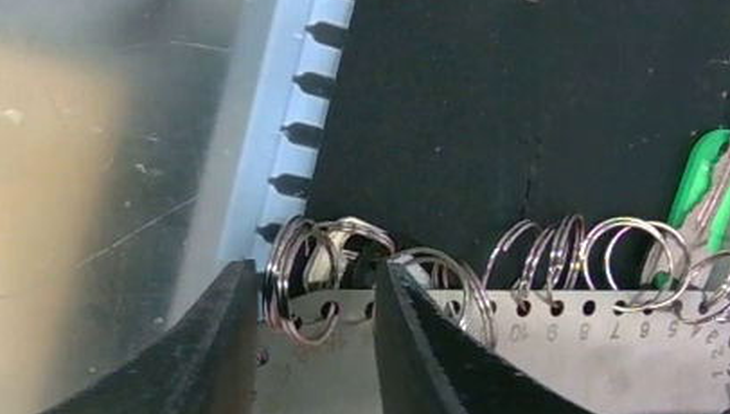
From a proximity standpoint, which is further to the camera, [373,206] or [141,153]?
[373,206]

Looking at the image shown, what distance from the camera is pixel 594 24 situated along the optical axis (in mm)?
190

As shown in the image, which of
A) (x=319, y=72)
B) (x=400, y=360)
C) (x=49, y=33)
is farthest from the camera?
(x=319, y=72)

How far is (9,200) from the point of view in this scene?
0.472 ft

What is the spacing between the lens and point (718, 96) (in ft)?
0.70

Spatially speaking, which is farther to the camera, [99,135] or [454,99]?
[454,99]

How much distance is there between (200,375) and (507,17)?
12.0 centimetres

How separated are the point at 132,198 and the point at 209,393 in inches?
2.91

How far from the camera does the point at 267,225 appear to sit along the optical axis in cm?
16.5

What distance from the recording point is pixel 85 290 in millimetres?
152

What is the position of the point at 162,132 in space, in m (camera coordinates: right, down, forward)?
(-0.041, -0.015, 0.153)

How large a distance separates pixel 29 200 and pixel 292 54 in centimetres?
6.0

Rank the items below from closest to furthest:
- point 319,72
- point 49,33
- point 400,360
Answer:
point 400,360 < point 49,33 < point 319,72

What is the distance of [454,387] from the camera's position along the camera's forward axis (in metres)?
0.09

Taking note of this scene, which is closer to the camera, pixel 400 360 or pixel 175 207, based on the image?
pixel 400 360

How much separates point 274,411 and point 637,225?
0.10m

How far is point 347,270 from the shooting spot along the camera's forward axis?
169 millimetres

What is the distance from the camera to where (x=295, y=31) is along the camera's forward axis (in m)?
0.16

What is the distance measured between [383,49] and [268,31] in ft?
0.08

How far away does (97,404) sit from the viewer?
0.08m

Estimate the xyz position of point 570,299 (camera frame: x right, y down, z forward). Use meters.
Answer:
(0.051, 0.023, 0.196)

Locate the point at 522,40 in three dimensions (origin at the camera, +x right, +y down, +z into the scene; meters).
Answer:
(0.036, -0.039, 0.182)

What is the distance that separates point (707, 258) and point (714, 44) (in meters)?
0.06
